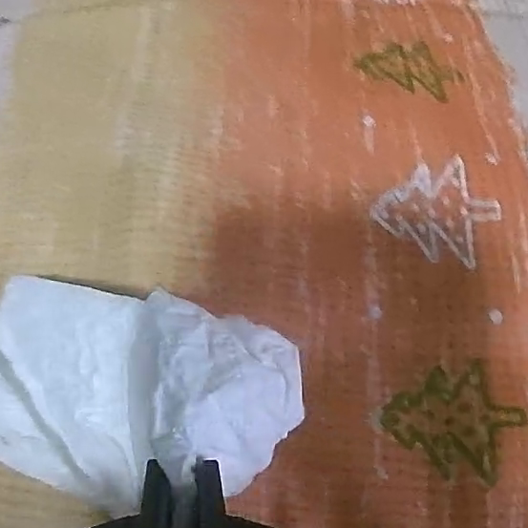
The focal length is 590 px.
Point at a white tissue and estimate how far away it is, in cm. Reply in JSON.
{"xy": [74, 385], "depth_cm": 14.8}
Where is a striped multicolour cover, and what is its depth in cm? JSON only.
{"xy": [467, 105], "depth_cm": 18.7}
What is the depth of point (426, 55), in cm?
20.1
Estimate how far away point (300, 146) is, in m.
0.191
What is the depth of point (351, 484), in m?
0.142
